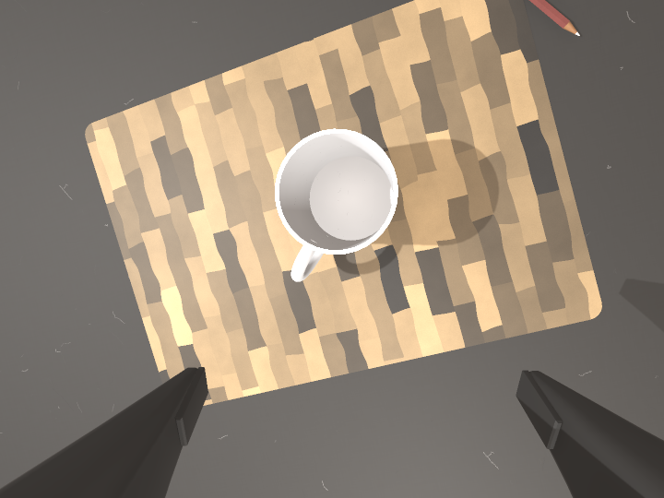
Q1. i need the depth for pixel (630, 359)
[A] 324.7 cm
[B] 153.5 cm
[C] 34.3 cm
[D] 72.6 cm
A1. C

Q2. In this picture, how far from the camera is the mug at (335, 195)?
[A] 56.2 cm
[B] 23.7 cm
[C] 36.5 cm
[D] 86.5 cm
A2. C

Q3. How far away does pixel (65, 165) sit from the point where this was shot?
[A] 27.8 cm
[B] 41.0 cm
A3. B

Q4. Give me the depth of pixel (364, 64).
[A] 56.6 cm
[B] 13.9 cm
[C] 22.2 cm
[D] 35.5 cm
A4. D

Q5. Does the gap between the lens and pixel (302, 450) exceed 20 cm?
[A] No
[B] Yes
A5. B

